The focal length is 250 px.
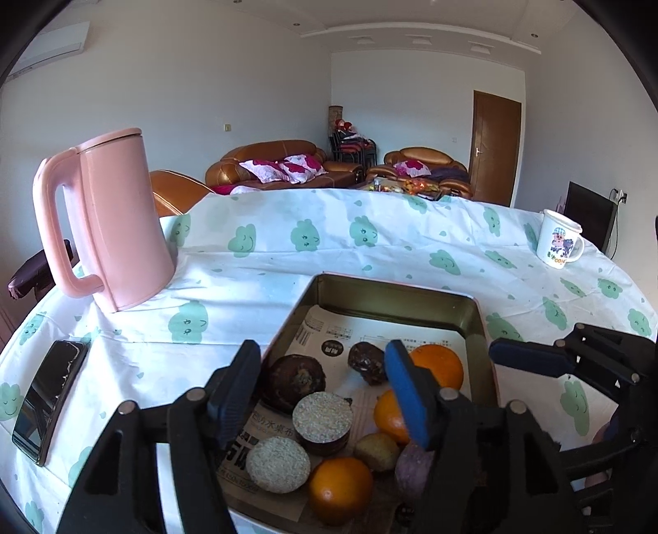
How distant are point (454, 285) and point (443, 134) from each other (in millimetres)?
4357

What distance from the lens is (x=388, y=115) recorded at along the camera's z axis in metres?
3.610

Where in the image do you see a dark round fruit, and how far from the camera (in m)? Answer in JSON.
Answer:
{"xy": [292, 382], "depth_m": 0.148}

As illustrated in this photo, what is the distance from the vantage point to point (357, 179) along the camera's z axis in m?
3.414

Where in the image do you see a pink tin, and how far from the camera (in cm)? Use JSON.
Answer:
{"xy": [391, 288], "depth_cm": 21.7}

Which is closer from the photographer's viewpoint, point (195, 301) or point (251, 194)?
point (195, 301)

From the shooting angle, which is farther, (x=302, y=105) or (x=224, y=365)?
(x=302, y=105)

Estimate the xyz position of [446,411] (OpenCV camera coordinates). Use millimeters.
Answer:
(40, 43, 67)

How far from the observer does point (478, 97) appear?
272.5cm

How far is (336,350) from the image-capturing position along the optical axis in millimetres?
207

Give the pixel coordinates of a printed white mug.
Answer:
(557, 240)

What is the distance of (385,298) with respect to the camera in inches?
8.89

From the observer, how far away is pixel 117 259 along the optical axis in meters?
0.226

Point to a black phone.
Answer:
(49,399)

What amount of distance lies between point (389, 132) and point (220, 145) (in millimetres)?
2921

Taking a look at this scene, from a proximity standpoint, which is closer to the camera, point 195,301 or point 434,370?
point 434,370

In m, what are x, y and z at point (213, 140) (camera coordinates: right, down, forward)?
(-1.196, -1.544, 2.266)

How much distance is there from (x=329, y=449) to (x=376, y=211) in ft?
1.202

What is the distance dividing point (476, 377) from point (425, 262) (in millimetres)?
217

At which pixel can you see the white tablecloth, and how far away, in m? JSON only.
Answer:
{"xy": [329, 255], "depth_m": 0.355}

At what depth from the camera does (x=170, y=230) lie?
365mm

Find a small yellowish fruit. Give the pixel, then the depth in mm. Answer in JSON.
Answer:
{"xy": [376, 452], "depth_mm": 113}

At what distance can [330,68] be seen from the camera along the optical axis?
3535 millimetres
